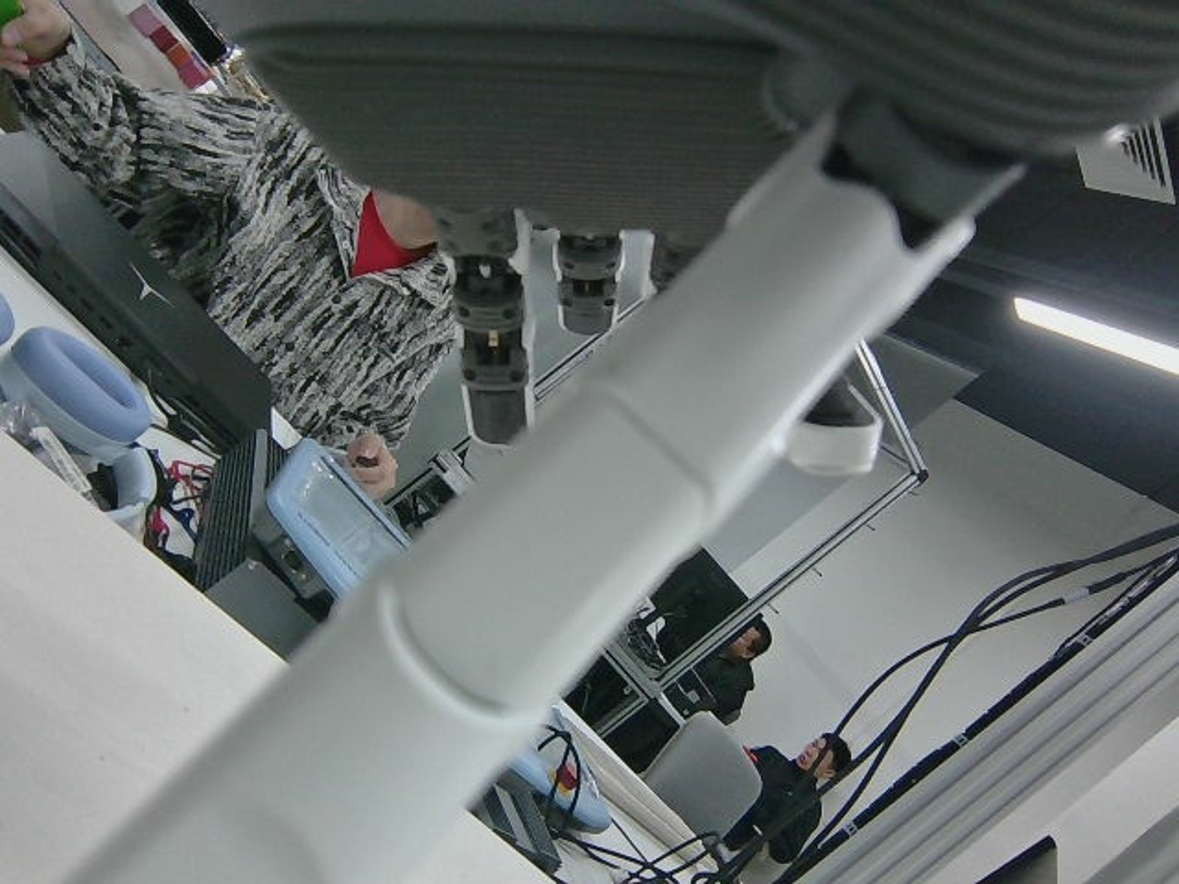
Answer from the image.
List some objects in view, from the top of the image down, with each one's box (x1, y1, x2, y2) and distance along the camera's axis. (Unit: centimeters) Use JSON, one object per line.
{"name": "black computer monitor", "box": [0, 133, 273, 451], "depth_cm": 74.5}
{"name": "metal frame", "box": [803, 576, 1179, 884], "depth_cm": 67.2}

